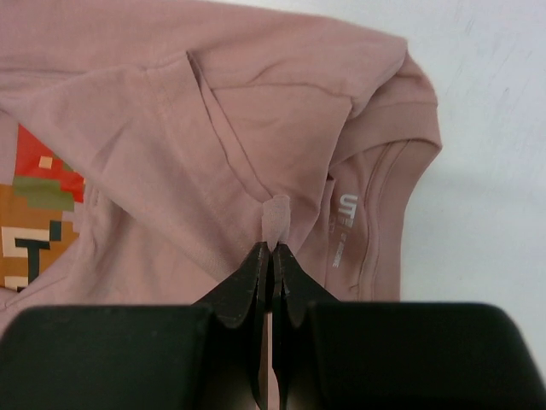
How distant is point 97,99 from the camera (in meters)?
0.182

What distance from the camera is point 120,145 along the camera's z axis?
7.19 inches

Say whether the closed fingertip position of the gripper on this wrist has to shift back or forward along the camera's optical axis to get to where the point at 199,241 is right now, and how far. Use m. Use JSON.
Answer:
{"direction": "forward", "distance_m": 0.035}

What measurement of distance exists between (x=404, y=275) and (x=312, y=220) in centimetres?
8.7

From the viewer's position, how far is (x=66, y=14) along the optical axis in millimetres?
183

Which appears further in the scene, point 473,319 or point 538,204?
point 538,204

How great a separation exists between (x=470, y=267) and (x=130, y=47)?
0.263 metres

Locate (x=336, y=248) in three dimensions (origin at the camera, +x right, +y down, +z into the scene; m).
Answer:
(0.044, 0.030, 0.222)

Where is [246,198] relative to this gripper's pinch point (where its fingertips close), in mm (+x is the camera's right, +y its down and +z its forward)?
(-13, -24, 46)

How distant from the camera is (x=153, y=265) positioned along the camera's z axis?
222mm

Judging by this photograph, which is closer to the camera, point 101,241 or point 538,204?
point 101,241

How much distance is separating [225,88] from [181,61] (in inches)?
1.11

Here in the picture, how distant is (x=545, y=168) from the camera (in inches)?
8.96

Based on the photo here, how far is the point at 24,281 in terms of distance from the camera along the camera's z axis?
21.9 cm

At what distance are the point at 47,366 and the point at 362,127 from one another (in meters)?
0.198

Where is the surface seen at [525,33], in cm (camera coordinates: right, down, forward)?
(16.4, -10.9, 21.4)

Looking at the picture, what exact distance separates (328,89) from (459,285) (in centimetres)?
16.7

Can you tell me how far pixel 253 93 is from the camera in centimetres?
19.5

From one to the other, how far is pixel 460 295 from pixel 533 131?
122mm

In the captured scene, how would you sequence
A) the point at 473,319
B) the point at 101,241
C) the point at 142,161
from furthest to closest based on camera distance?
the point at 101,241 → the point at 142,161 → the point at 473,319

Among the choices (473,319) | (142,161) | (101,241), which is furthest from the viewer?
(101,241)

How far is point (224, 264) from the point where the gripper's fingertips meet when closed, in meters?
0.046

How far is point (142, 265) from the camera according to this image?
22.1 cm

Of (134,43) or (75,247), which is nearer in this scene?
(134,43)

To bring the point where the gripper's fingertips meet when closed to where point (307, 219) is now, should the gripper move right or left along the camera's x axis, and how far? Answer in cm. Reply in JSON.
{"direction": "right", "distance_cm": 2.2}

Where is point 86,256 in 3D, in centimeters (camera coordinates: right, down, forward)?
(-11.2, 3.2, 20.4)

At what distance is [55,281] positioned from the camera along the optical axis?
8.13 inches
